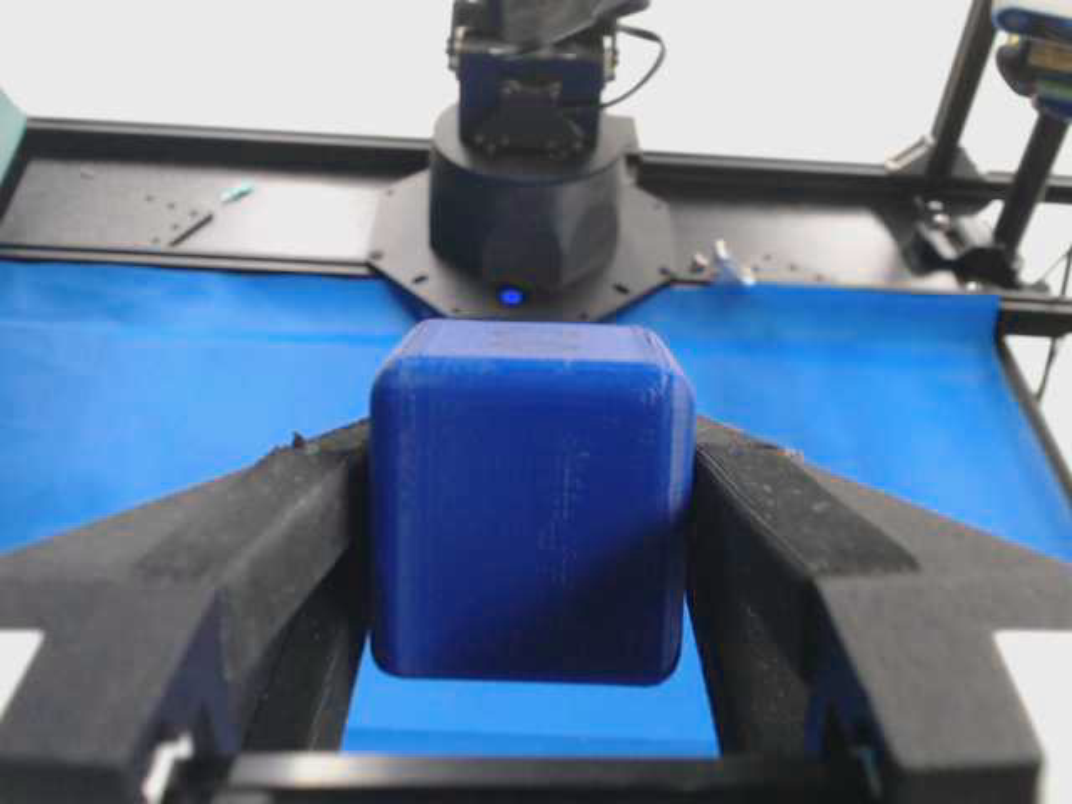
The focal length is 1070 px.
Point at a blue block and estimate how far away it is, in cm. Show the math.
Location: (531, 505)
Edges: (369, 496), (685, 507)
Apparent size = √((685 - 369)² + (507 - 496)²) = 316 px
Actual size ≈ 3.8 cm
Depth = focal length · actual size / apparent size = 1070 · 3.8 / 316 = 12.9 cm
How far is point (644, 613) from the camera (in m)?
0.129
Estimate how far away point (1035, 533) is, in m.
0.559
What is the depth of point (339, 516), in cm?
12.6
